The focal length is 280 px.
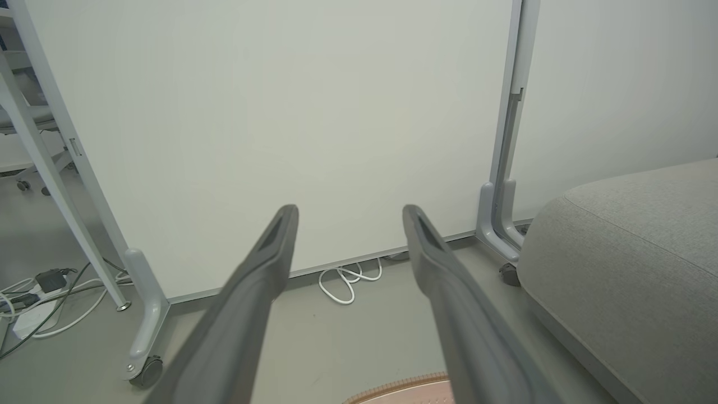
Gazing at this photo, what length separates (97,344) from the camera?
682 millimetres

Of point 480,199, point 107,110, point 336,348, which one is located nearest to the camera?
point 107,110

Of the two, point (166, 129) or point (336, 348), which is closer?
point (166, 129)

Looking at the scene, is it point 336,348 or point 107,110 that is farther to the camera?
point 336,348

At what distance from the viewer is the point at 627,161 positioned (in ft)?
3.089

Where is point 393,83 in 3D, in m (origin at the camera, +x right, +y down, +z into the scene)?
(0.079, -0.254, 0.633)

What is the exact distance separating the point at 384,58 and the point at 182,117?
44.7 cm

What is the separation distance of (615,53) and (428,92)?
0.592 metres

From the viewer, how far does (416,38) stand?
1.990ft

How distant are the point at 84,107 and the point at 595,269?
966mm

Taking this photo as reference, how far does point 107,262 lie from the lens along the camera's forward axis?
0.784 meters

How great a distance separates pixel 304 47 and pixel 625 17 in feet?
2.883

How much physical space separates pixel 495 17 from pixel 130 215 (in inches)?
37.76

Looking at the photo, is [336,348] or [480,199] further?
[480,199]

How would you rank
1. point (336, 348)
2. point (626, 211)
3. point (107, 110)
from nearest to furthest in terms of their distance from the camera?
1. point (626, 211)
2. point (107, 110)
3. point (336, 348)

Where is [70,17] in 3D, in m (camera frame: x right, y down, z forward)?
(-0.510, -0.311, 0.444)

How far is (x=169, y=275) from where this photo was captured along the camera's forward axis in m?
0.683

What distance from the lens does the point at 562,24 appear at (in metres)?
0.674

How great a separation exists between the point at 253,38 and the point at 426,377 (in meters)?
0.673

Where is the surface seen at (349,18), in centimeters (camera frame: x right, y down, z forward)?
(-2.1, -36.1, 55.9)

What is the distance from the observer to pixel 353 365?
23.44 inches

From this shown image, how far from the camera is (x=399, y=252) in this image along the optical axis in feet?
2.750

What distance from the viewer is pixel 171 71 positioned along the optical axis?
0.519 meters
